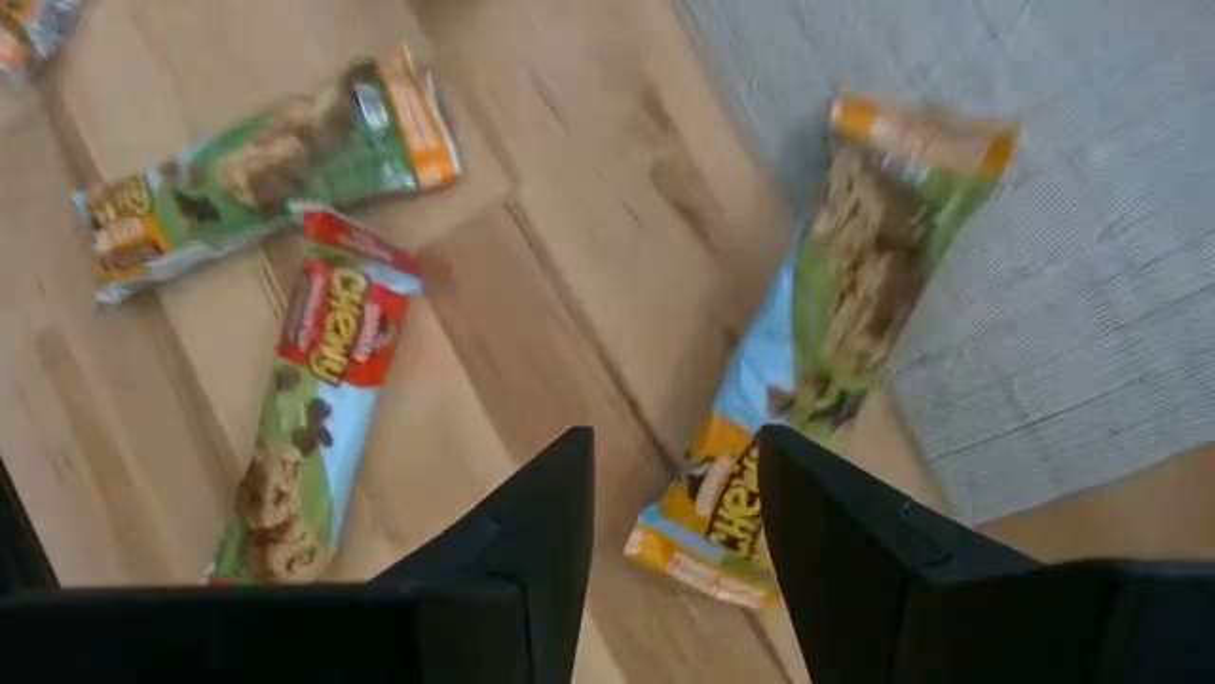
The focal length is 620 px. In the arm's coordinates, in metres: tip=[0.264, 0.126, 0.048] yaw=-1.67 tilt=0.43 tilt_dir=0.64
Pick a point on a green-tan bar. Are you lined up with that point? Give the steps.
Green-tan bar: pixel (817, 361)
Where the gripper would land: (714, 412)
Offset right in the picture: about 0.024 m
Offset up in the picture: about 0.013 m
Picture right, in the arm's axes = (cos(yaw), sin(yaw)) = (cos(-1.67), sin(-1.67)) = (-0.099, -0.995)
Picture up, in the arm's axes = (-sin(yaw), cos(yaw)) = (0.995, -0.099)
Move = offset right * picture right + offset up * picture up = 0.024 * (-0.099, -0.995) + 0.013 * (0.995, -0.099) = (0.011, -0.025) m
Target = tip + move = (0.264, 0.126) + (0.011, -0.025) = (0.275, 0.101) m
Distance to move = sqrt(0.011^2 + (-0.025)^2) = 0.027 m
Lined up (within 0.02 m)? 0.027 >= 0.02, so no
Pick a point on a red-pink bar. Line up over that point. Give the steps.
Red-pink bar: pixel (312, 411)
Where the gripper would land: (714, 412)
Offset right in the picture: about -0.114 m
Offset up in the picture: about -0.003 m
Picture right, in the arm's axes = (cos(yaw), sin(yaw)) = (cos(-1.67), sin(-1.67)) = (-0.099, -0.995)
Picture up, in the arm's axes = (-sin(yaw), cos(yaw)) = (0.995, -0.099)
Move = offset right * picture right + offset up * picture up = -0.114 * (-0.099, -0.995) + (-0.003) * (0.995, -0.099) = (0.008, 0.114) m
Target = tip + move = (0.264, 0.126) + (0.008, 0.114) = (0.272, 0.240) m
Distance to move = sqrt(0.008^2 + 0.114^2) = 0.114 m
Lined up before the move (within 0.02 m)? 0.114 >= 0.02, so no
